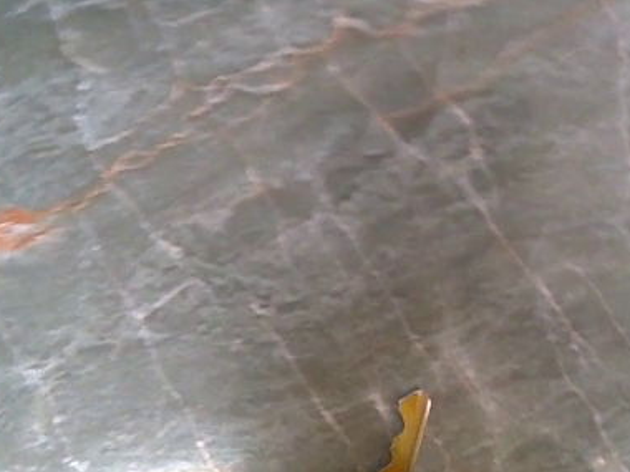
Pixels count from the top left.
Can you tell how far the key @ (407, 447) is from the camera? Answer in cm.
9.0 cm

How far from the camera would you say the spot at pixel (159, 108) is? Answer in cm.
9.0 cm

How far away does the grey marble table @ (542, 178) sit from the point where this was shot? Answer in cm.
8.3 cm

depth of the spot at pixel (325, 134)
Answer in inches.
3.4 in

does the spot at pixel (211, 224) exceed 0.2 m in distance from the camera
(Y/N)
N

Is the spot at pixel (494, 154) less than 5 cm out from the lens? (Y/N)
N

